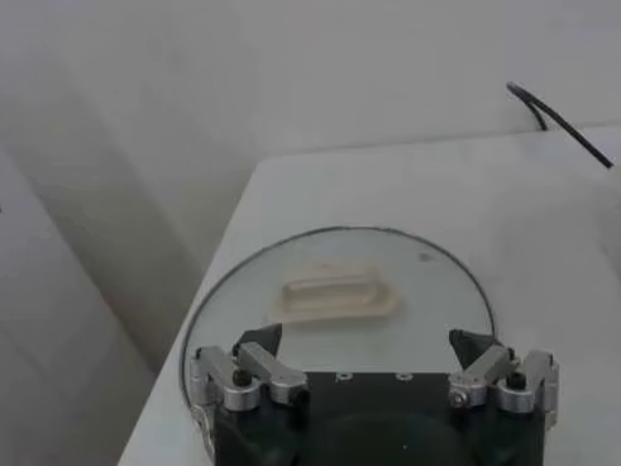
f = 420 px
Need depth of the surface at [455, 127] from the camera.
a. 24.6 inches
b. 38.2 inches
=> a
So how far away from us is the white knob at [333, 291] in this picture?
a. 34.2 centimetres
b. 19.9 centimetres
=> a
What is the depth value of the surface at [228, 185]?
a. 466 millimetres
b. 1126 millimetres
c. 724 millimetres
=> c
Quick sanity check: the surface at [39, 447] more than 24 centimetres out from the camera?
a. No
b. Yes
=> b
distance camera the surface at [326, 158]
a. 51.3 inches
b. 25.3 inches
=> b
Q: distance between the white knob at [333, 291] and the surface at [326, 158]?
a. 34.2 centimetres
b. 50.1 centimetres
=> a
